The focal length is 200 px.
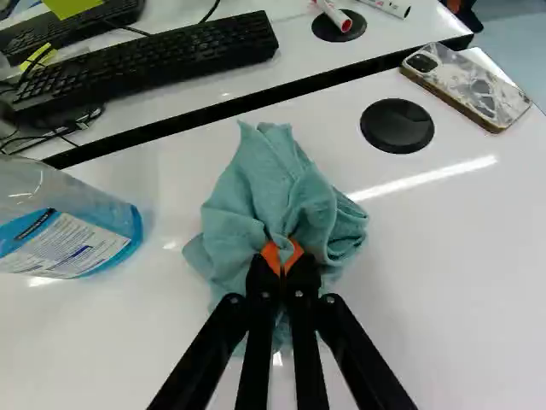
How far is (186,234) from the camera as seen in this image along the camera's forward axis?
0.776 feet

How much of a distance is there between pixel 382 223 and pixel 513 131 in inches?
8.39

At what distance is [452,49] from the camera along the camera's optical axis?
0.316 m

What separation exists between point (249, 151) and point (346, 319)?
13.4 centimetres

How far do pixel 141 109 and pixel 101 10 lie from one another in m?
0.330

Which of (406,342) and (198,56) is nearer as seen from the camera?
(406,342)

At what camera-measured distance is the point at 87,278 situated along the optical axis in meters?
0.226

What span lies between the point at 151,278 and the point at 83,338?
0.088 m

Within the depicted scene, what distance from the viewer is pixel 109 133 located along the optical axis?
30.0 cm

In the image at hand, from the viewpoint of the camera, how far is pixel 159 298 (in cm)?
21.3

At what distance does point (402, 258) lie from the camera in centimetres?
20.6

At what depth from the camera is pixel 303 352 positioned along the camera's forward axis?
0.310ft

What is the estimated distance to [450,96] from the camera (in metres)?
0.261

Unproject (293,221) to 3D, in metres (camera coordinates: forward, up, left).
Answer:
(0.147, -0.007, -0.009)

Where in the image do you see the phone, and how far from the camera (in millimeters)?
[469, 85], 264 millimeters

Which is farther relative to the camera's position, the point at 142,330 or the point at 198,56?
the point at 198,56

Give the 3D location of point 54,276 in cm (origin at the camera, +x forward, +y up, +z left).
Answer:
(19.6, -6.4, 22.6)

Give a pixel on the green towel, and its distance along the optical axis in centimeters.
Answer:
[267,193], 15.3 centimeters

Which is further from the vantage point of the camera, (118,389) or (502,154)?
(502,154)
